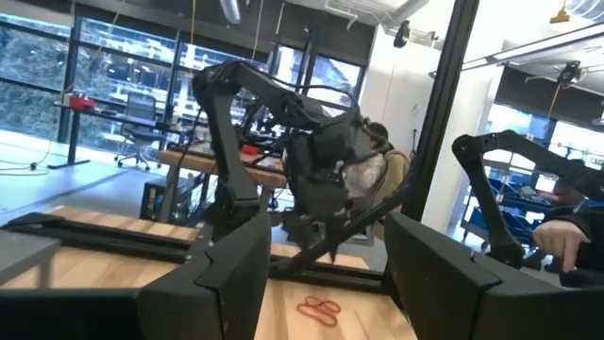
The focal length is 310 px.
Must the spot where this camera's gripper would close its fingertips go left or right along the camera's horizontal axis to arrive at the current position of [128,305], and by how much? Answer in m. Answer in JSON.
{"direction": "left", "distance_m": 0.030}

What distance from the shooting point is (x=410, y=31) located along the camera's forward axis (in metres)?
4.11

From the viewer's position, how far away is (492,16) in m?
3.35

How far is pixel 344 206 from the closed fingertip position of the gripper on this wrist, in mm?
364

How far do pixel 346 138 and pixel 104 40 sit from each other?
4763mm

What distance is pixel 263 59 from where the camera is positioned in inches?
167.50

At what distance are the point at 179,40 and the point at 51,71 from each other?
1.69m

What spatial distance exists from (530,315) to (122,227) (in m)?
0.78

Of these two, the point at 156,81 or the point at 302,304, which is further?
the point at 156,81

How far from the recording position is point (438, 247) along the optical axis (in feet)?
0.25

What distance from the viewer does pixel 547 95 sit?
4431mm

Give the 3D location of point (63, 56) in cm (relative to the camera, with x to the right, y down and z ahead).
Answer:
(-314.2, -152.6, 395.0)

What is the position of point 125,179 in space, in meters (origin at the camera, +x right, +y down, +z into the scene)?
(-2.255, 0.088, 3.828)

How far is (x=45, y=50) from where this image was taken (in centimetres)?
392.3

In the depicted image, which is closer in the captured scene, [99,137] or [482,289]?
[482,289]

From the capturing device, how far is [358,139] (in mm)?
448

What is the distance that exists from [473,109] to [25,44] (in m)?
5.80

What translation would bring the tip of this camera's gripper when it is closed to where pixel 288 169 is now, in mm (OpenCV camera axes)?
(-36, -25, 394)

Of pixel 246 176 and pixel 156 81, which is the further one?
pixel 156 81

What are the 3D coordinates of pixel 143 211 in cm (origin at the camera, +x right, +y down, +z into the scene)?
(-125.6, 29.9, 238.7)

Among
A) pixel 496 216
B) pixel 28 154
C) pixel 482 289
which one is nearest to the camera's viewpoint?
pixel 482 289

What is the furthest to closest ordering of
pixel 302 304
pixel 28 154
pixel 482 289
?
pixel 28 154, pixel 302 304, pixel 482 289

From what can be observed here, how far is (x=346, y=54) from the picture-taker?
433.6 centimetres

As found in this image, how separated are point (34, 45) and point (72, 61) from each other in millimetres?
470

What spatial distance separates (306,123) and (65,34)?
4.96m

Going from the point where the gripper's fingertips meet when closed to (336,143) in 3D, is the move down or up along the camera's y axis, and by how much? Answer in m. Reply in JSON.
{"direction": "up", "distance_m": 0.063}

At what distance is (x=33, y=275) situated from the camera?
45.5 centimetres
